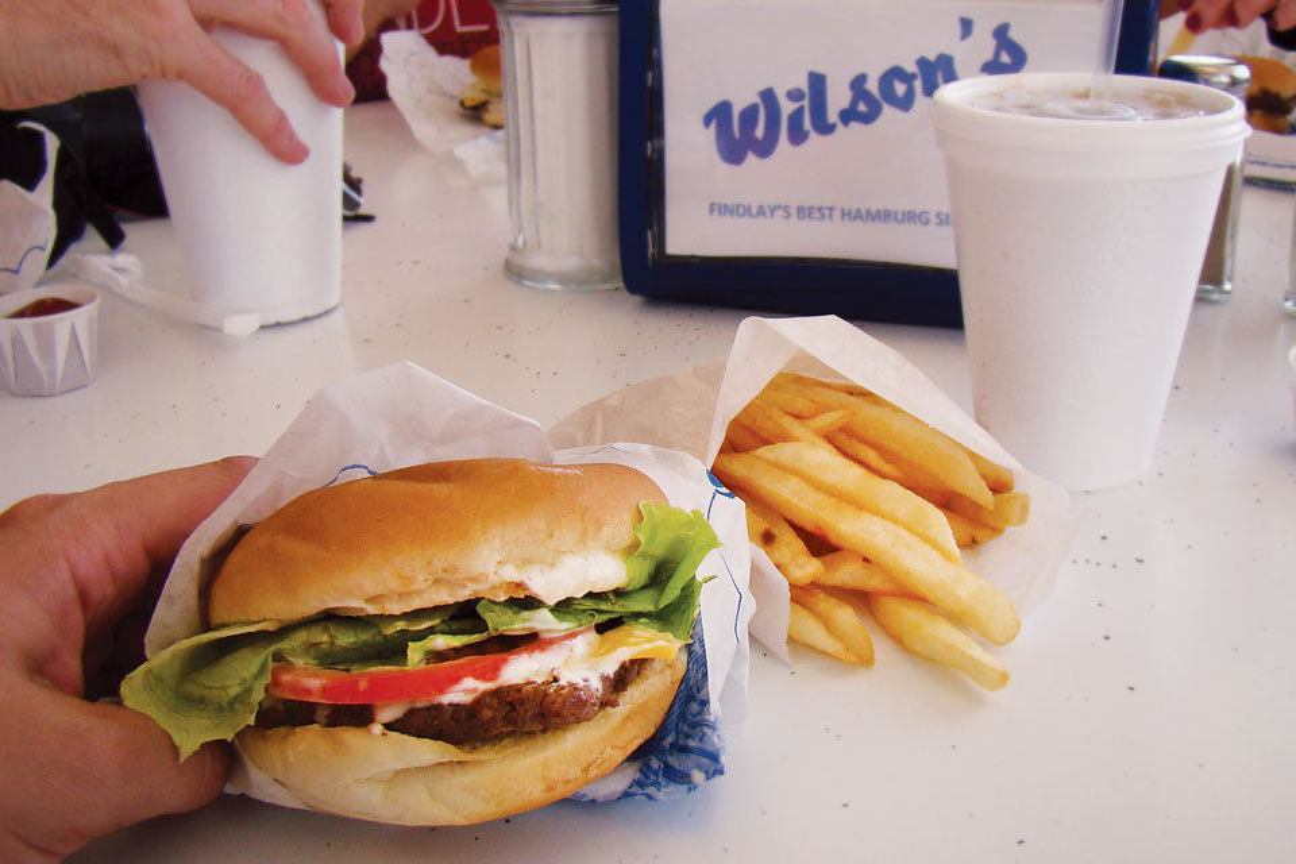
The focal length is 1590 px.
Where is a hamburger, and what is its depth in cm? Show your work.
Position in the image: (442, 637)
Edges: (126, 702), (697, 585)
Size in the image = √((697 − 126)² + (702 − 585)²) = 583 px
Real size ≈ 13.2 cm
Distance = focal length × real size ÷ size in the image = 1590 × 13.2 ÷ 583 = 36.0 cm
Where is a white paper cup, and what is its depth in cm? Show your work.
Position in the image: (1079, 265)
Edges: (1071, 488), (1087, 74)
Size in the image = √((1087 − 1071)² + (488 − 74)²) = 414 px
Real size ≈ 12.6 cm
Distance = focal length × real size ÷ size in the image = 1590 × 12.6 ÷ 414 = 48.4 cm
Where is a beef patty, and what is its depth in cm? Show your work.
Position in the image: (470, 713)
Edges: (257, 724), (637, 675)
Size in the image = √((637 − 257)² + (724 − 675)²) = 383 px
Real size ≈ 8.7 cm
Distance = focal length × real size ÷ size in the image = 1590 × 8.7 ÷ 383 = 36.1 cm
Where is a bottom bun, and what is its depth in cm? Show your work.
Position in the image: (456, 768)
Edges: (254, 764), (659, 724)
Size in the image = √((659 − 254)² + (764 − 724)²) = 407 px
Real size ≈ 9.0 cm
Distance = focal length × real size ÷ size in the image = 1590 × 9.0 ÷ 407 = 35.2 cm
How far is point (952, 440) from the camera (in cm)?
45.9
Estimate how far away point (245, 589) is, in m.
0.360
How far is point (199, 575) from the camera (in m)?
0.380
